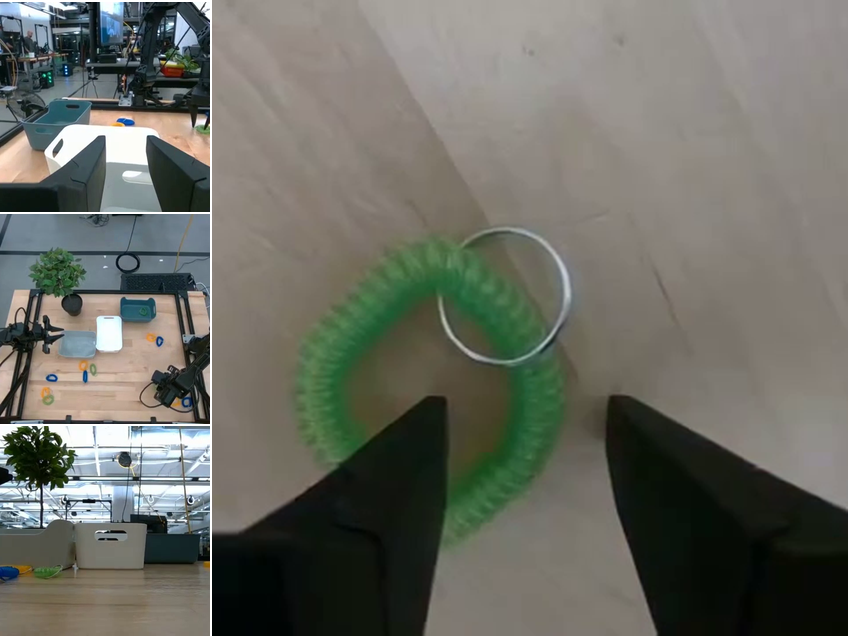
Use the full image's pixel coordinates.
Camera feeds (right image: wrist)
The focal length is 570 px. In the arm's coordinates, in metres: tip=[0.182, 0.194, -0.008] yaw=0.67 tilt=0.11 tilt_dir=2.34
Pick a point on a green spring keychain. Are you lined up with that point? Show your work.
Green spring keychain: pixel (363, 393)
Spot straight below the gripper: (521, 417)
Offset right in the image: about -0.029 m
Offset up in the image: about 0.007 m
Image right, in the arm's axes = (cos(yaw), sin(yaw)) = (cos(0.67), sin(0.67)) = (0.784, 0.621)
Image up, in the arm's axes = (-sin(yaw), cos(yaw)) = (-0.621, 0.784)
Move = offset right * image right + offset up * image up = -0.029 * (0.784, 0.621) + 0.007 * (-0.621, 0.784) = (-0.027, -0.013) m
Goal = tip + move = (0.182, 0.194) + (-0.027, -0.013) = (0.155, 0.181) m
Length of the move = sqrt((-0.027)^2 + (-0.013)^2) = 0.030 m
Lined up (within 0.02 m)? 0.030 >= 0.02, so no
